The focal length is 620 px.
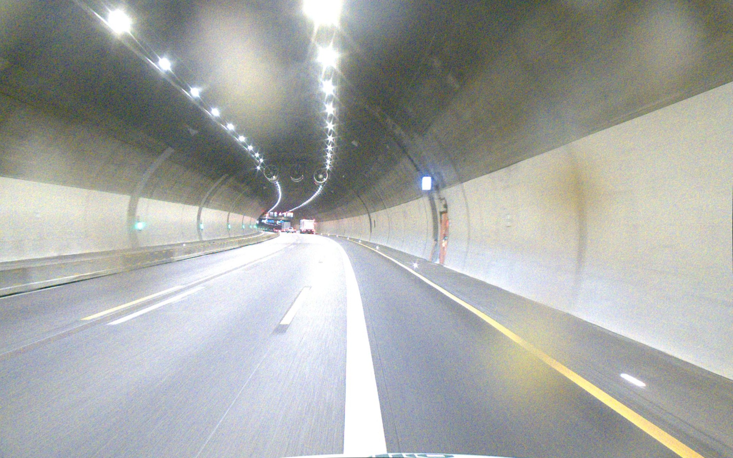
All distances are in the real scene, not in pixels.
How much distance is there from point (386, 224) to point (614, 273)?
4437 cm

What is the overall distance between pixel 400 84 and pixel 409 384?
1467 centimetres

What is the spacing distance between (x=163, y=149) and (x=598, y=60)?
31279mm

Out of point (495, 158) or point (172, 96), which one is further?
point (172, 96)

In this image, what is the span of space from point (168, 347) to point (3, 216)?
60.6 feet

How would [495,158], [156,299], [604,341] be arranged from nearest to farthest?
[604,341], [156,299], [495,158]

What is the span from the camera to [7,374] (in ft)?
20.9

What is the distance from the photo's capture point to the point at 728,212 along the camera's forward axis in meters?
6.94

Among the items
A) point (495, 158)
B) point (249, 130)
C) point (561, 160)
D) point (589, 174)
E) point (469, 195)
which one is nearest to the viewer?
point (589, 174)

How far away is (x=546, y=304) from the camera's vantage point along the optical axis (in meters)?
12.6

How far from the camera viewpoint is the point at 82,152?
27.3 meters

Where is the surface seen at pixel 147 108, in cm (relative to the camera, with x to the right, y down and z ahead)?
(-1036, -515, 2844)

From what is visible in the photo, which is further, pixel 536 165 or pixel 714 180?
pixel 536 165

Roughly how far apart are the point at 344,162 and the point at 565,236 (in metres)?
39.9

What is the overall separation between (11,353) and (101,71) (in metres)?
17.2

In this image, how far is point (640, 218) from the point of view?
905 centimetres

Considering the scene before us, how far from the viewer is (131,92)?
84.8 feet

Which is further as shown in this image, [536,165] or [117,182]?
[117,182]

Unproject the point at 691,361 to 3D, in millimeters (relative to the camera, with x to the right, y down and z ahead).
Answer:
(3749, 1531, 7253)

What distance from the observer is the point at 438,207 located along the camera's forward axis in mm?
27527

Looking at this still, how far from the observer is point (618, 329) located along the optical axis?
9.27 metres

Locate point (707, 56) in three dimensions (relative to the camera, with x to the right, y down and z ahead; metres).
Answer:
(3.63, -1.74, 6.66)

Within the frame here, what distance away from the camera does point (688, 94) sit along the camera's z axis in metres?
7.23
